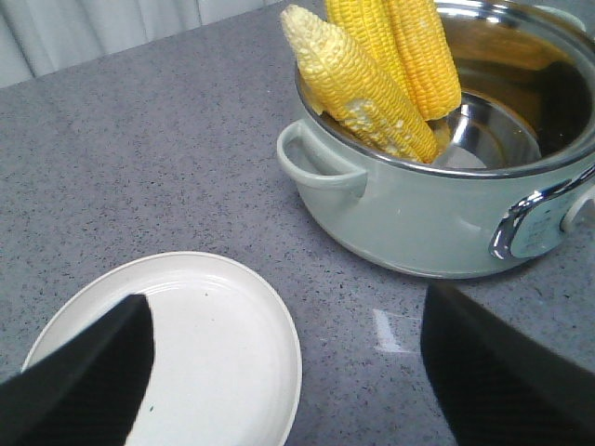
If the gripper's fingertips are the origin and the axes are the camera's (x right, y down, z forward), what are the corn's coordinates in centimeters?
(4.7, -10.3, 18.6)
